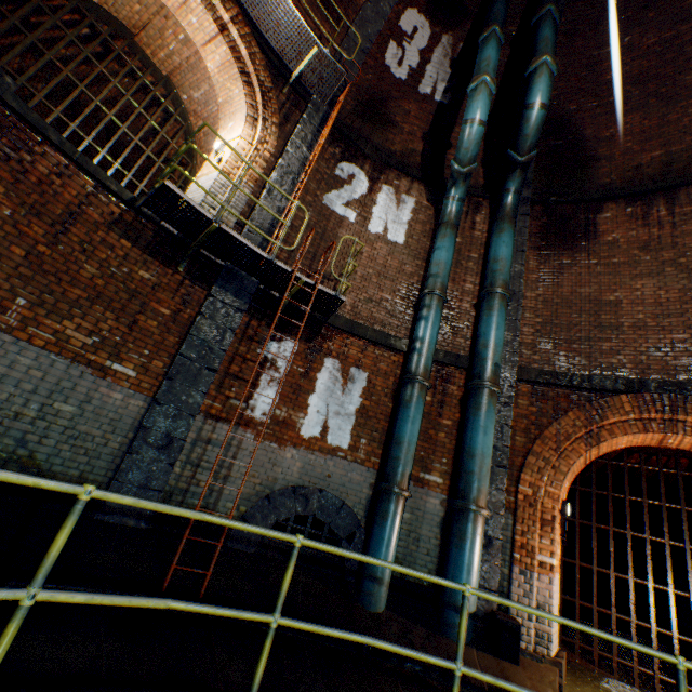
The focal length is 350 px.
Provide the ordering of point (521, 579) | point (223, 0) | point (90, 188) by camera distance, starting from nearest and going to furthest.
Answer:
point (90, 188) → point (521, 579) → point (223, 0)

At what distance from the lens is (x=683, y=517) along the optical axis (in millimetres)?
7047

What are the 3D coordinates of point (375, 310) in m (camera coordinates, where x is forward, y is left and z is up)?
(7.61, -0.65, 0.77)

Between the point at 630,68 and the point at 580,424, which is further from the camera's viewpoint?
the point at 630,68

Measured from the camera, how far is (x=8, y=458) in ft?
13.8

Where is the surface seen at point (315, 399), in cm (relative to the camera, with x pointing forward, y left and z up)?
(659, 59, -102)

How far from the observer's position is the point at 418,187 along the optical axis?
921 centimetres

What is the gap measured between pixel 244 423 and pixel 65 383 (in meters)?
2.56

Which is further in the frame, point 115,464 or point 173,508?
point 115,464

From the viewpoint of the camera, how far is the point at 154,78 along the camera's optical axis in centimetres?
858

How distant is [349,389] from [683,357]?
6.01 meters

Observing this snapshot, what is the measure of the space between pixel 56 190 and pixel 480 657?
8527 millimetres

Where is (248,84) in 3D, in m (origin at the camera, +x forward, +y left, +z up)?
(7.24, 2.05, 5.47)

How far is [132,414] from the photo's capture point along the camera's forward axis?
512cm

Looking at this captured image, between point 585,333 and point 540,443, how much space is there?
2586mm

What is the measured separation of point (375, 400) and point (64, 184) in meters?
5.94

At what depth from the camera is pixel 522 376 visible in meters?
6.91

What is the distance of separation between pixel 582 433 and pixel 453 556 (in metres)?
3.23

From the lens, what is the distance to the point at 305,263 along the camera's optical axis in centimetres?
734

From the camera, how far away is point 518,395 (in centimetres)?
687

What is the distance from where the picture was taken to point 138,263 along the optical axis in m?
5.43

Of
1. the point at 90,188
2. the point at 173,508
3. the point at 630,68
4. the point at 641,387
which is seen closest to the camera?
the point at 173,508

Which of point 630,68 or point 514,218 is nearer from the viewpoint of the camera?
point 514,218
